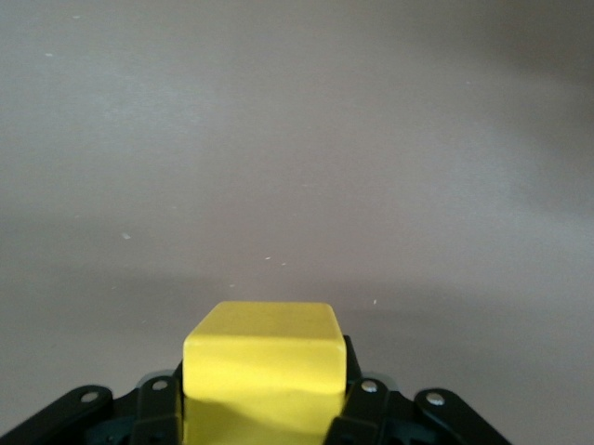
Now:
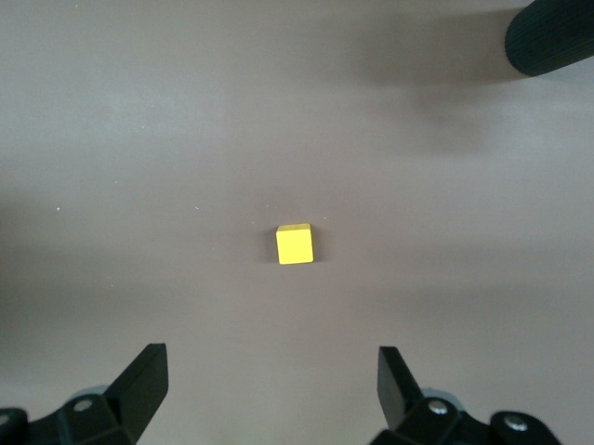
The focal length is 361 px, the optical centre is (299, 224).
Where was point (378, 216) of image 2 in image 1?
[474, 319]
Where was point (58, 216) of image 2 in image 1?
out of view
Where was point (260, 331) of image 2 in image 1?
out of view
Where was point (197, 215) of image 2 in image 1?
[121, 251]
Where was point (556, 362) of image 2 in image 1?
out of view
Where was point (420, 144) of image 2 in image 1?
[577, 197]
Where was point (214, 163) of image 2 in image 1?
[176, 154]
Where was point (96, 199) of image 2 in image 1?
out of view
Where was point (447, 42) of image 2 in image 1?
out of view
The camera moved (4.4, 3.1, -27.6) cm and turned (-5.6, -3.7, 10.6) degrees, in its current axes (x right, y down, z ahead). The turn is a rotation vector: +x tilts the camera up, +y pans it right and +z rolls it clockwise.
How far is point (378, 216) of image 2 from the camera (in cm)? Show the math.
Same point in image 1: (474, 319)
Lens distortion: small
Without the rotation = (474, 319) rotated by (5.6, 3.7, -10.6) degrees = (512, 249)
Shift in x = 512 - 378 = 134 px
Pixels from centre = 512 - 299 = 213 px
Depth = (focal length * move right - pixels from centre * move ahead) / shift = (361 * 4.4 - 213 * (-27.6)) / 134 = (1588.4 - (-5878.8)) / 134 = 7467.2 / 134 = 55.7 cm
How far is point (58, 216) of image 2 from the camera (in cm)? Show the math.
Same point in image 1: out of view, so can't triangulate
Depth ≈ 56.6 cm
